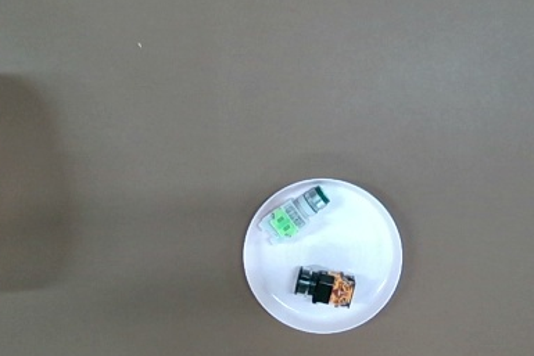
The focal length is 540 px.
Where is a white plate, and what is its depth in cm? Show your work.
Pixel: (354, 240)
Edge pixels: (243, 256), (401, 256)
Span in the image = 401 - 243 = 158 px
Actual span: about 18.4 cm
Depth = focal length * actual span / span in the image = 540 * 18.4 / 158 = 62.9 cm
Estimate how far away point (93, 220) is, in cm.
64.0
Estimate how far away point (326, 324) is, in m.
0.64
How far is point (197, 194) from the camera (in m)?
0.63
